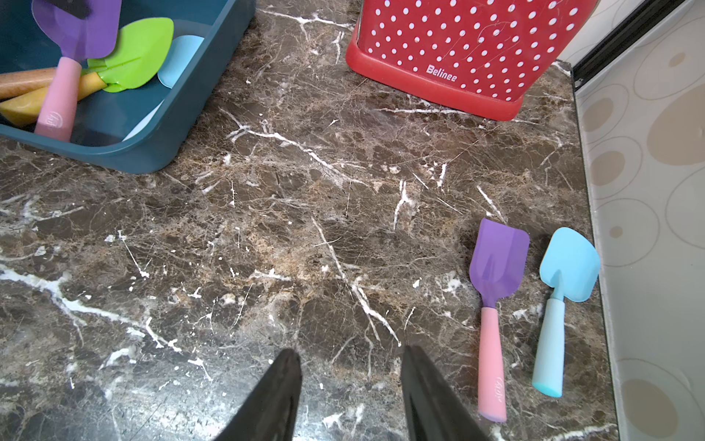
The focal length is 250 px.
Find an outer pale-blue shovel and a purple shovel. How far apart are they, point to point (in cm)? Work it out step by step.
Outer pale-blue shovel: pixel (569, 270), depth ≈ 31.8 cm
Purple shovel: pixel (498, 262), depth ≈ 30.5 cm
Offset in the image plane ≈ 10.1 cm
Depth offset = 31.8 − 30.5 = 1.3 cm
Straight-line distance = √(offset in the image plane² + depth offset²) = √(10.1² + 1.3²) = 10.2 cm
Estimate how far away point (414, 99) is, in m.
0.395
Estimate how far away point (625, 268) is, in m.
0.371
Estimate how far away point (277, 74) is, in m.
0.373
